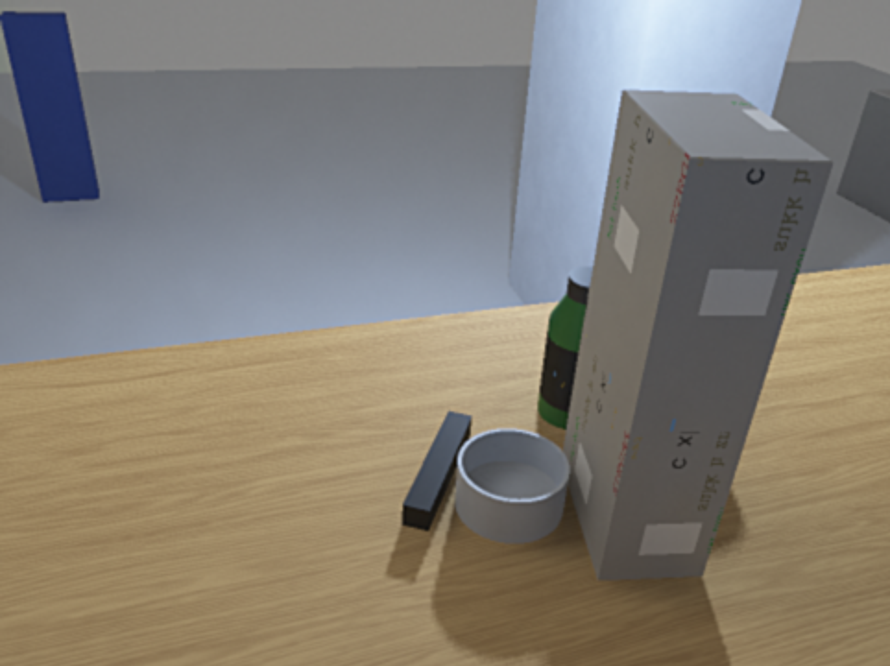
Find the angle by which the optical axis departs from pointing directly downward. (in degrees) Around 59°
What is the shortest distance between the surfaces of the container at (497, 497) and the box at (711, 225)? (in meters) Around 0.007 metres
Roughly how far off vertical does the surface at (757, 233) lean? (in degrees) Around 0°
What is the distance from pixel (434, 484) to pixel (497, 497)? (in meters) Around 0.046 metres
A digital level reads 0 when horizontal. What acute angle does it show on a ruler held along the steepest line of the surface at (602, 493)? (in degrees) Around 90°
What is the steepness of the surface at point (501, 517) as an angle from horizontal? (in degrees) Around 90°
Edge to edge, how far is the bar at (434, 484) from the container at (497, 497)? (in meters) Around 0.006 metres
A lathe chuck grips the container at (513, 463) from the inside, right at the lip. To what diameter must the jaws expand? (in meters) Around 0.061 metres
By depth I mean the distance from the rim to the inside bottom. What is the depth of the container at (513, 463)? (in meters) Around 0.024 metres
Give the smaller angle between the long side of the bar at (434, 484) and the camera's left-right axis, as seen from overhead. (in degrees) Around 74°
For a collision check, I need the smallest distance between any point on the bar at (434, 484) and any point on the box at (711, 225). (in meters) Around 0.063 metres
